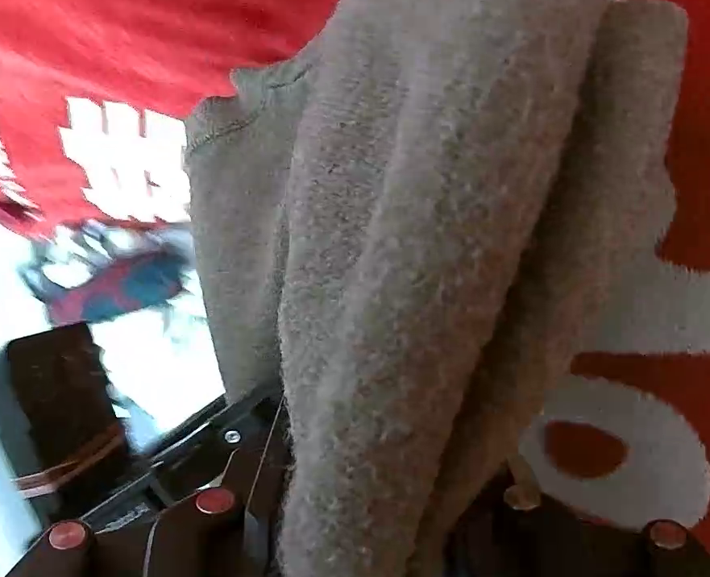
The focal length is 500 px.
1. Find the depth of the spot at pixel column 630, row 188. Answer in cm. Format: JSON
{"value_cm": 7.3}
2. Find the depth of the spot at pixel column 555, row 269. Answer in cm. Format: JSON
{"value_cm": 7.9}
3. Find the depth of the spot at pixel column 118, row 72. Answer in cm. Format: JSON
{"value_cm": 36.6}
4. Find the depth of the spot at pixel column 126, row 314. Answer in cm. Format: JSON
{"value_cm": 85.1}
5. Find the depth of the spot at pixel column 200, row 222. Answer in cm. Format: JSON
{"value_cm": 21.8}
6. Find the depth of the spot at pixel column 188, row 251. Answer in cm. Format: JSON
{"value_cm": 83.3}
